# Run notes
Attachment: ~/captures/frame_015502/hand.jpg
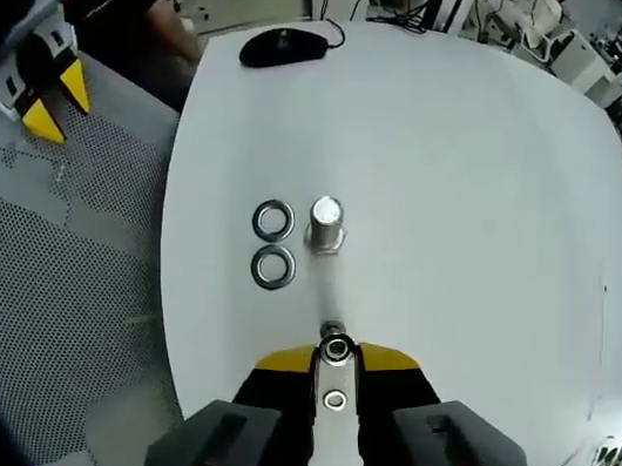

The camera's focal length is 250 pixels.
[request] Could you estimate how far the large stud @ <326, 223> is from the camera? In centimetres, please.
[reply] 13.4
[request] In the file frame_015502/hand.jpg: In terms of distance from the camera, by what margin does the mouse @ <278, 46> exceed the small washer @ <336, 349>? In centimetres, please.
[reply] 11.8
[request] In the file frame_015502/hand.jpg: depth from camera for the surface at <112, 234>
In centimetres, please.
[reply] 18.1
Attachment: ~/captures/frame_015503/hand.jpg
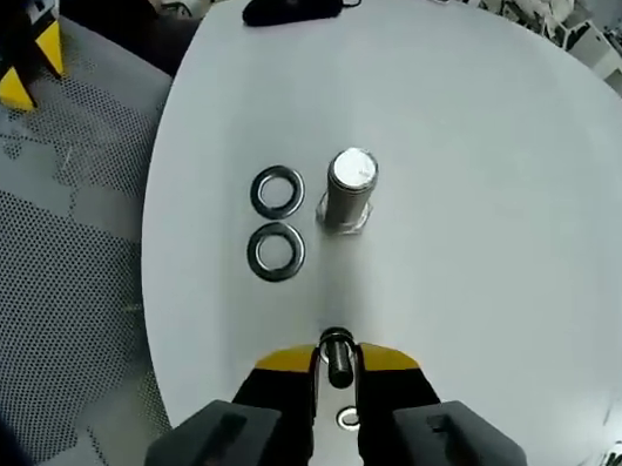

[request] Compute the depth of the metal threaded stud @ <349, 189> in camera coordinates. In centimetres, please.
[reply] 8.8
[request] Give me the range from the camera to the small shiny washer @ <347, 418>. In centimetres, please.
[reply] 13.0
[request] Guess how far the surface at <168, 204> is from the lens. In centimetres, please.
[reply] 16.6
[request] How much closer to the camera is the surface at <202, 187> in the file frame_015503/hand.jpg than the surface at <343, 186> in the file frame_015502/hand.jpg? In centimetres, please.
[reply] 4.7
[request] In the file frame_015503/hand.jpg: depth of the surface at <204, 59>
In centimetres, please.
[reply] 19.7
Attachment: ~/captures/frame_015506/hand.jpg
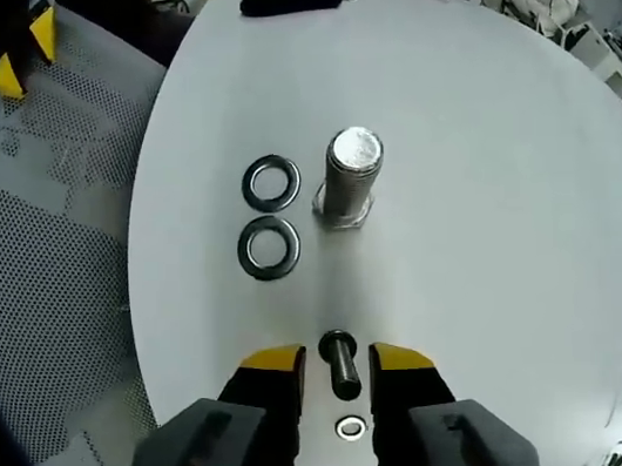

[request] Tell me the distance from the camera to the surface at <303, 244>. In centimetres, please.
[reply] 13.9
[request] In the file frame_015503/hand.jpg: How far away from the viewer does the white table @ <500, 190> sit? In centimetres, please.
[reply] 15.0
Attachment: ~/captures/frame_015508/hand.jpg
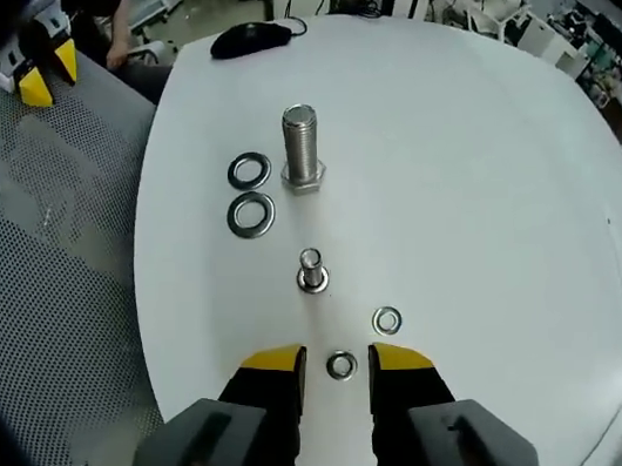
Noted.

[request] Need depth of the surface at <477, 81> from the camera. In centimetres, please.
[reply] 24.5
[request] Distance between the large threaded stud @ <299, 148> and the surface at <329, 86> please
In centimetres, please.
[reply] 14.0
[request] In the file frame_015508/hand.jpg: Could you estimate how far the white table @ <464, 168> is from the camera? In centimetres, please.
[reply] 18.9
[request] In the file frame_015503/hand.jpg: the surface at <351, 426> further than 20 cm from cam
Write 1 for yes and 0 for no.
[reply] 0
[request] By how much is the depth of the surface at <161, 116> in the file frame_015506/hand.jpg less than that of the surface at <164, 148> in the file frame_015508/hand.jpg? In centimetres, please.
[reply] 4.2
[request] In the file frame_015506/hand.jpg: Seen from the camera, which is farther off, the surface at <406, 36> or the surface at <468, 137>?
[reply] surface at <406, 36>
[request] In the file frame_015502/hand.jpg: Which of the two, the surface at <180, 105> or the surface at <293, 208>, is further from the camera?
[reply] surface at <180, 105>
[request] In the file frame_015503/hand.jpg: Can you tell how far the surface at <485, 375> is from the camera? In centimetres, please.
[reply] 12.6
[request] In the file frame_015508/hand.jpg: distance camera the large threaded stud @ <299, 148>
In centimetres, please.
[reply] 13.9
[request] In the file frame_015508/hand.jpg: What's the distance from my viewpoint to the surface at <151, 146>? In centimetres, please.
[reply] 21.2
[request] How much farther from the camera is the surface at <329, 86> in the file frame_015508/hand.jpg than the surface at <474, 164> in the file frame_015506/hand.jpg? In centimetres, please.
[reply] 8.4
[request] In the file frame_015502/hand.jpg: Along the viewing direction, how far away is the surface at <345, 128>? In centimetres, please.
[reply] 22.8
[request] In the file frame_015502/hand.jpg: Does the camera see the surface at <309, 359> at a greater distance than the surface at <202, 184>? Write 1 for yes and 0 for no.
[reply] 0
